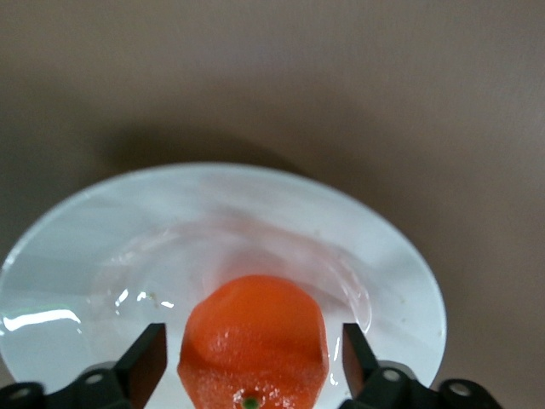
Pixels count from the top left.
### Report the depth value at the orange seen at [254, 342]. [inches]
5.3in.

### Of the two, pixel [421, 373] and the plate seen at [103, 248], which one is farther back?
Pixel [421, 373].

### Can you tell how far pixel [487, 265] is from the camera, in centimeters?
18.5cm.

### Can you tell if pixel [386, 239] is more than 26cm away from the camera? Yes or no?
No.

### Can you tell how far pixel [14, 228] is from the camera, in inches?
6.7in.

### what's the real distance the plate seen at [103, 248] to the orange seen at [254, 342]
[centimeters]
8.4cm.

